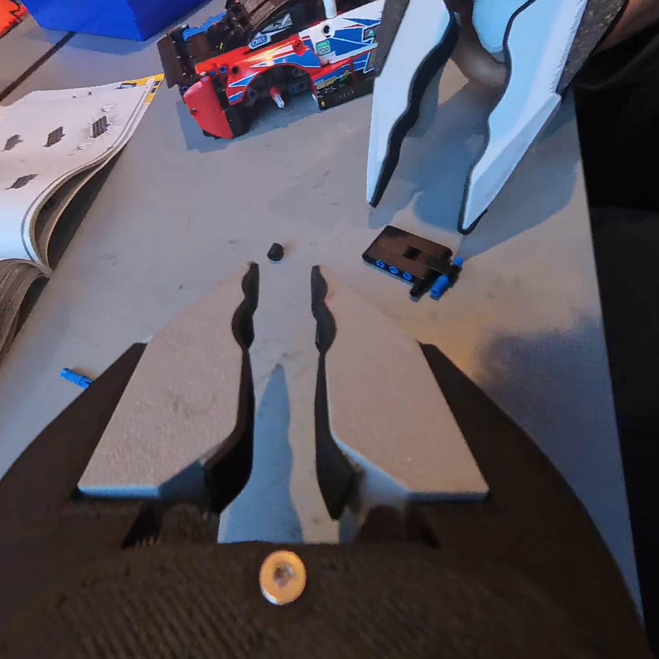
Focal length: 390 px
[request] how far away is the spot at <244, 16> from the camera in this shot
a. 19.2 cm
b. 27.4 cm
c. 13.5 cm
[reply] b
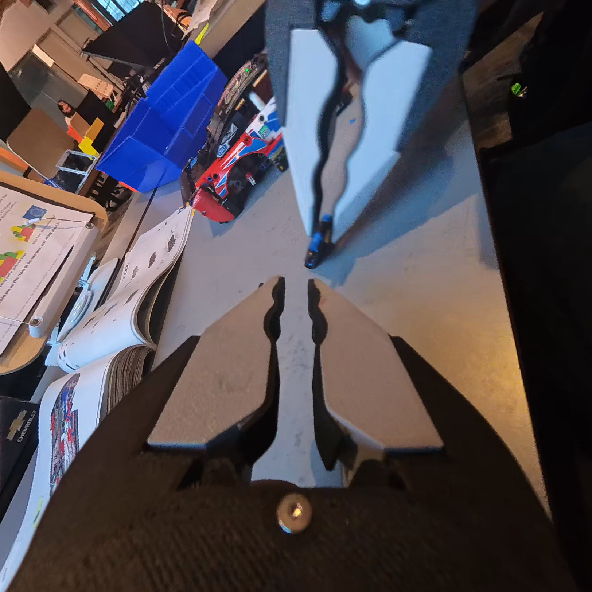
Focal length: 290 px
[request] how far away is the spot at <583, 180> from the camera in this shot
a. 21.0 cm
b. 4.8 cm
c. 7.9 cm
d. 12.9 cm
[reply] a
